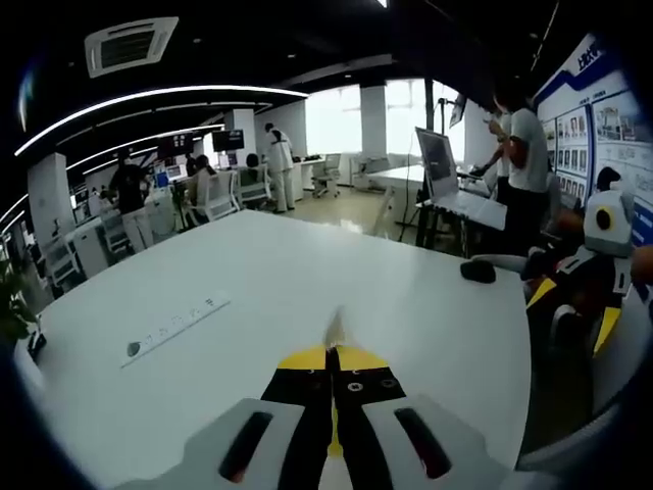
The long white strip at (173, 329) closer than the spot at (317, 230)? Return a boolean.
True
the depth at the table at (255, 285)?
Roughly 45.7cm.
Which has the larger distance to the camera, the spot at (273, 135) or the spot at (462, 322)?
The spot at (273, 135).
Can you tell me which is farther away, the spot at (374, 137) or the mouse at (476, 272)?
The spot at (374, 137).
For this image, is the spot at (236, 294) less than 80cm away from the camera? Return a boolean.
True
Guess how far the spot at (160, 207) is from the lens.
Roughly 215.3cm.
